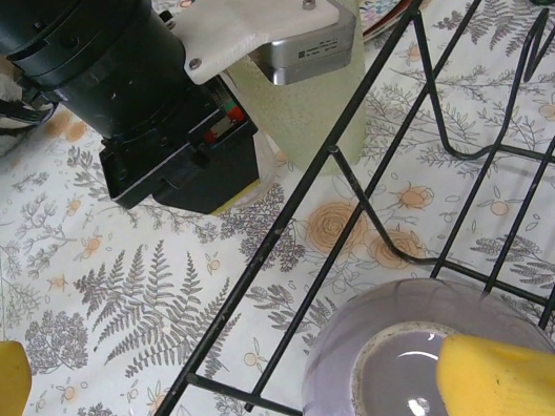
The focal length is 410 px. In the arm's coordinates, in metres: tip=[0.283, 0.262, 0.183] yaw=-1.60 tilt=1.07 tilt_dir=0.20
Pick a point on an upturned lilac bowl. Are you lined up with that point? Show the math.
Upturned lilac bowl: pixel (383, 372)
Going straight down, the gripper lands at: (319, 405)
Error right in the picture ≈ 0.027 m
Error up in the picture ≈ 0.008 m
Picture right, in the arm's axes = (cos(yaw), sin(yaw)) = (cos(-1.60), sin(-1.60)) = (-0.029, -1.000)
Picture up, in the arm's axes = (-sin(yaw), cos(yaw)) = (1.000, -0.029)
Move = error right * picture right + error up * picture up = 0.027 * (-0.029, -1.000) + 0.008 * (1.000, -0.029) = (0.007, -0.027) m
New position = tip + move = (0.283, 0.262) + (0.007, -0.027) = (0.290, 0.235) m
Distance to move = sqrt(0.007^2 + (-0.027)^2) = 0.028 m
Lined up (within 0.02 m)? 0.028 >= 0.02, so no
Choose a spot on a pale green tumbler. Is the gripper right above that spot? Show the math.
Pale green tumbler: pixel (309, 120)
Going straight down, the gripper lands at: (319, 405)
Error right in the picture ≈ 0.016 m (measured parallel to the ground, though from here the point appears left of the landing spot)
Error up in the picture ≈ 0.152 m
Picture right, in the arm's axes = (cos(yaw), sin(yaw)) = (cos(-1.60), sin(-1.60)) = (-0.029, -1.000)
Picture up, in the arm's axes = (-sin(yaw), cos(yaw)) = (1.000, -0.029)
Move = error right * picture right + error up * picture up = 0.016 * (-0.029, -1.000) + 0.152 * (1.000, -0.029) = (0.152, -0.020) m
New position = tip + move = (0.283, 0.262) + (0.152, -0.020) = (0.435, 0.242) m
Distance to move = sqrt(0.152^2 + (-0.020)^2) = 0.153 m
Lined up (within 0.02 m)? 0.153 >= 0.02, so no
